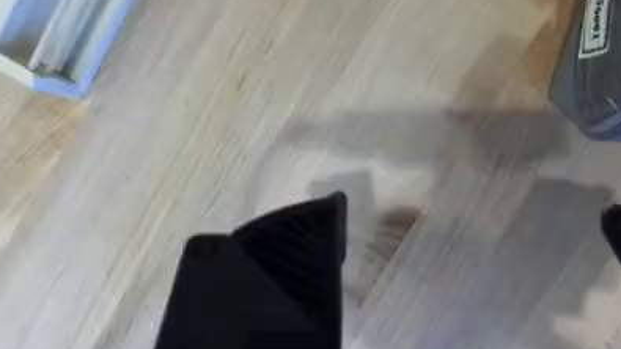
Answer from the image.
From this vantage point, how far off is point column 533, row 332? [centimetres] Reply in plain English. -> It's about 34.4 cm away.
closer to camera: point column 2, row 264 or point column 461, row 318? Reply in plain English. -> Point column 461, row 318, by the look of it.
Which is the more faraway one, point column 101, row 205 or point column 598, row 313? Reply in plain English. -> I'd go with point column 101, row 205.
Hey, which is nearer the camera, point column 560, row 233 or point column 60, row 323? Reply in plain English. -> Point column 560, row 233, by the look of it.
